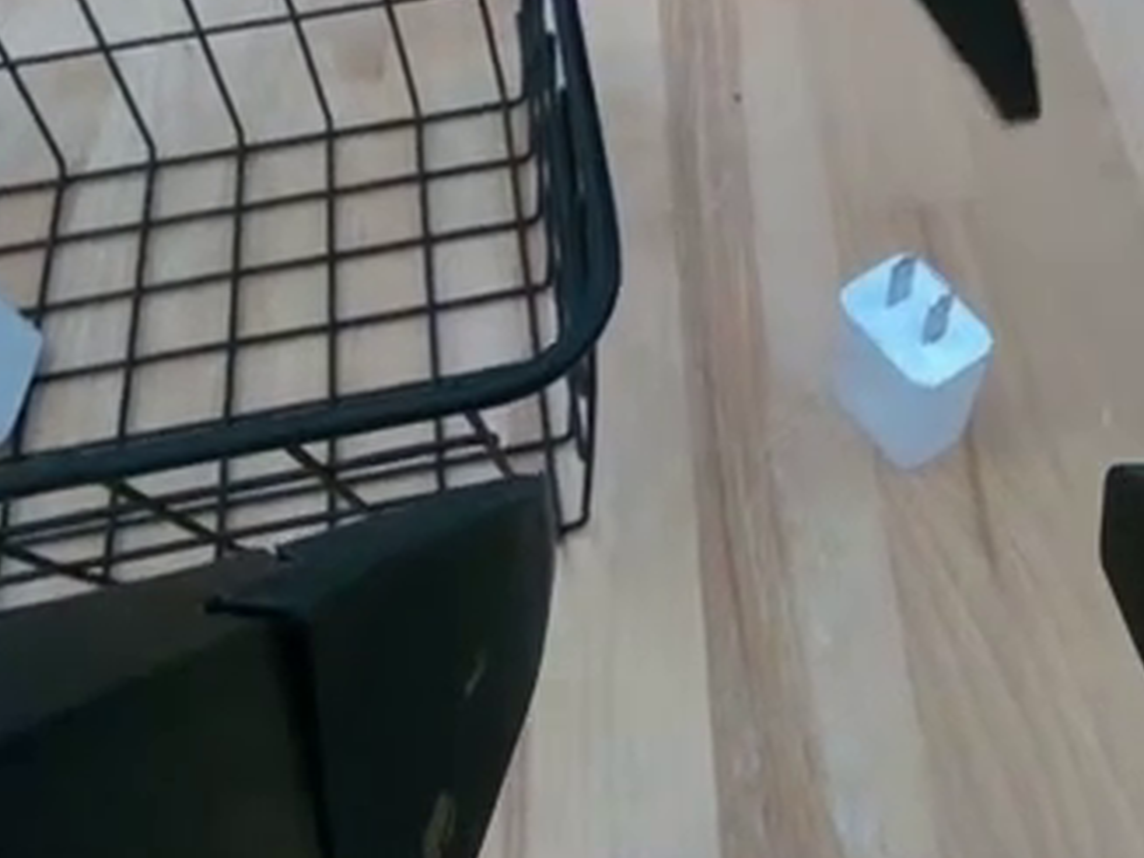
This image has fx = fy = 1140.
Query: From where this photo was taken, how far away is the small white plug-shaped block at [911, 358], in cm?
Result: approximately 26.0 cm
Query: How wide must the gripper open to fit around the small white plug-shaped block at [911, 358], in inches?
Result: approximately 1.8 in
